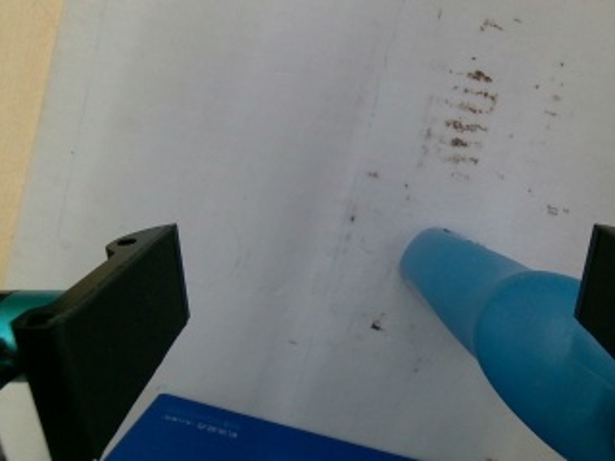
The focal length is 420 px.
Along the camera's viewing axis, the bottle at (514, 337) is 12.4 cm out.
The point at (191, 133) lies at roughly 27.4 cm from the camera.
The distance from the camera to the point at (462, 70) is 26.3 cm.
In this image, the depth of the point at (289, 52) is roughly 26.6 cm.
